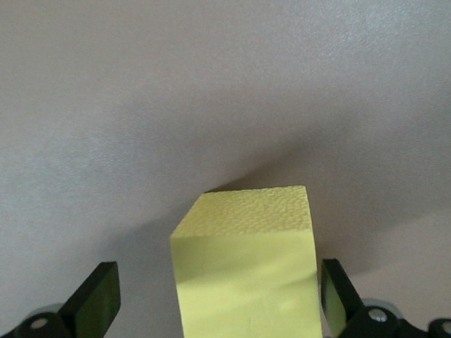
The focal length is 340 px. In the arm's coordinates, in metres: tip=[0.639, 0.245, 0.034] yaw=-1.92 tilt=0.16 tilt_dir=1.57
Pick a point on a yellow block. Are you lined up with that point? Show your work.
Yellow block: at (244, 260)
Where the gripper would land: (221, 264)
Offset right in the image ≈ 0.015 m
Offset up in the image ≈ 0.015 m
Image right, in the arm's axes = (cos(yaw), sin(yaw)) = (cos(-1.92), sin(-1.92)) = (-0.342, -0.940)
Image up, in the arm's axes = (-sin(yaw), cos(yaw)) = (0.940, -0.342)
Move = offset right · image right + offset up · image up = 0.015 · (-0.342, -0.940) + 0.015 · (0.940, -0.342) = (0.009, -0.019) m
Goal = tip + move = (0.639, 0.245) + (0.009, -0.019) = (0.648, 0.226) m
Distance to move = √(0.009² + (-0.019)²) = 0.021 m
Lined up (within 0.02 m)? 0.021 ≥ 0.02, so no
